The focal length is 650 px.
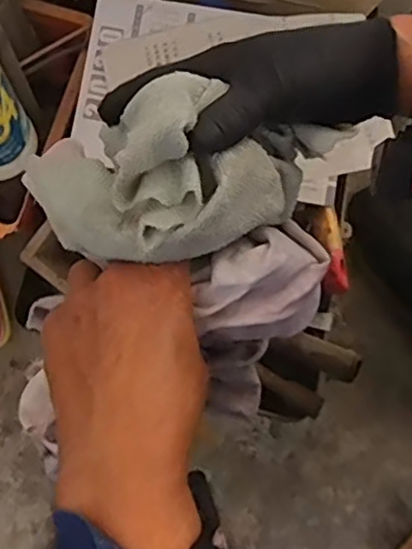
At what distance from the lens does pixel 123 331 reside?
301 millimetres

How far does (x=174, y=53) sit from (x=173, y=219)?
336mm

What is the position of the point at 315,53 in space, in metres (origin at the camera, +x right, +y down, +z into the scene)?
(0.055, -0.111, 0.318)

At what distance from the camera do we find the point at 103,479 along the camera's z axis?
0.924ft

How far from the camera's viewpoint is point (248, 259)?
0.338 m

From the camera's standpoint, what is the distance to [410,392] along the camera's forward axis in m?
0.778

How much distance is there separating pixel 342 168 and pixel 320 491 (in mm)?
355

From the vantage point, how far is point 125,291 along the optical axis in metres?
0.312

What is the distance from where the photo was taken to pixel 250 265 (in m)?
0.336

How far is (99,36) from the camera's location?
586 millimetres

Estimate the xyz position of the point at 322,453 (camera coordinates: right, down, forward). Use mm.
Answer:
(119, 180, 766)

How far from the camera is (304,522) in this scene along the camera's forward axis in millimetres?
757

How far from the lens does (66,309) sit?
0.329 meters

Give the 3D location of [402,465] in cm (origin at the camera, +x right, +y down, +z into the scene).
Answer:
(20.0, 18.9, 76.8)
